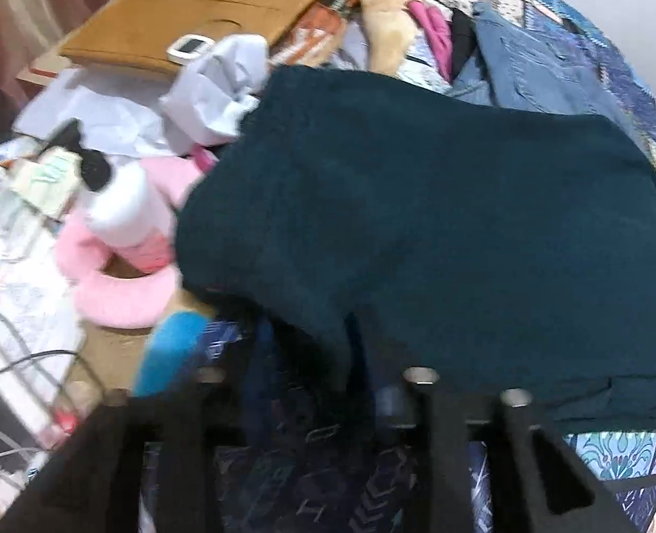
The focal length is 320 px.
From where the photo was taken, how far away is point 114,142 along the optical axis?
31.2cm

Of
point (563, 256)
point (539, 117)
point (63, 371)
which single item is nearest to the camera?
point (563, 256)

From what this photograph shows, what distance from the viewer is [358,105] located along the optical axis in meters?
0.18

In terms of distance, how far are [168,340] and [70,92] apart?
1.566 ft

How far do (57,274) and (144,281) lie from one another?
13.7 centimetres

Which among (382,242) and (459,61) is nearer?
(382,242)

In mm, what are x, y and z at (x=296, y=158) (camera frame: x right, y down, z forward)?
(-16, -56, 159)

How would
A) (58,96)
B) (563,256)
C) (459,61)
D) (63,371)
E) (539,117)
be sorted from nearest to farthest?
(563,256) → (539,117) → (63,371) → (459,61) → (58,96)

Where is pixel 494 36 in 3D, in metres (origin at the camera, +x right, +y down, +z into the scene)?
(0.204, -0.265, 0.267)

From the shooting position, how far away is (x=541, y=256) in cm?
14.3

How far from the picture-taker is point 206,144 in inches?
10.79

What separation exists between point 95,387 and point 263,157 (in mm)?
293

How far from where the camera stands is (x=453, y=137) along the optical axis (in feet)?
0.56

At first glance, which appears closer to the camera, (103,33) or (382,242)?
(382,242)

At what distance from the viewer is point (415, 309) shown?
0.14 metres

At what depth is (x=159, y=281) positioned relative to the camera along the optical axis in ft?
0.88

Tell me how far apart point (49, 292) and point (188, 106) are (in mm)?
267

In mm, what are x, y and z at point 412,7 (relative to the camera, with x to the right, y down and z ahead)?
(118, -338, 308)

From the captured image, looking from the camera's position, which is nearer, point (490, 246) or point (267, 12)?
point (490, 246)

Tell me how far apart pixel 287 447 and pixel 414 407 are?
0.217 feet

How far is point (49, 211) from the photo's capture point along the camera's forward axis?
0.916ft

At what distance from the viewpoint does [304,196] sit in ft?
0.49

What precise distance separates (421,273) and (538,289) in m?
0.07
